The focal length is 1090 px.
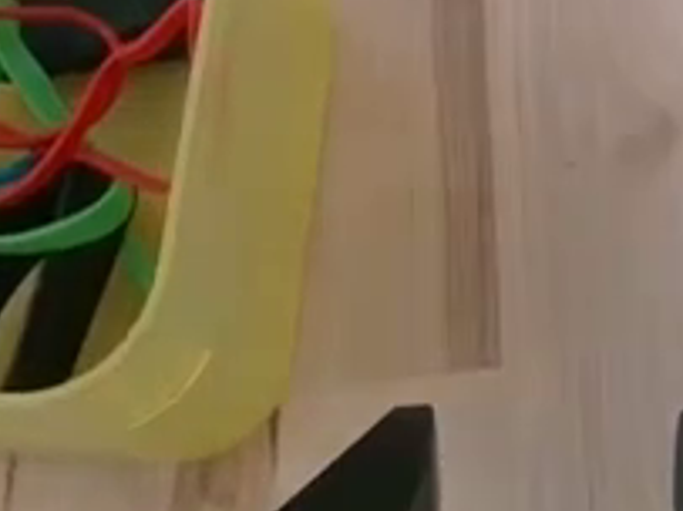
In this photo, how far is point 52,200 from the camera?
21.9cm

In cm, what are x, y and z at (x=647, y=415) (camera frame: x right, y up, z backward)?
(5.4, -2.8, -18.8)

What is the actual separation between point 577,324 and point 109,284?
0.314 feet

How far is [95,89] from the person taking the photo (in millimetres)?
209

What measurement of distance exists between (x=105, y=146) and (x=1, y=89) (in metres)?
0.02

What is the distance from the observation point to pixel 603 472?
0.610ft

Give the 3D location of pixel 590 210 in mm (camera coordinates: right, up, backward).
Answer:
(48, 9, -206)

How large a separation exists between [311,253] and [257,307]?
1.26 inches

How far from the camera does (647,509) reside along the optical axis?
181mm

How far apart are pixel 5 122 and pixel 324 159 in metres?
0.07

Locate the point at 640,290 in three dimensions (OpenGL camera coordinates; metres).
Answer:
(0.055, -0.007, -0.197)

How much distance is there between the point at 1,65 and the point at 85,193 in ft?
0.11

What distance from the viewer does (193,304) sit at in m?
0.16

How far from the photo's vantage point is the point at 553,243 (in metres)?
0.21

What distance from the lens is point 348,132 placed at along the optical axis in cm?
23.0

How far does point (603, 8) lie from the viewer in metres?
0.22

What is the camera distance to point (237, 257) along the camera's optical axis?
0.18 metres

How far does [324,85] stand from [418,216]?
3.7 centimetres
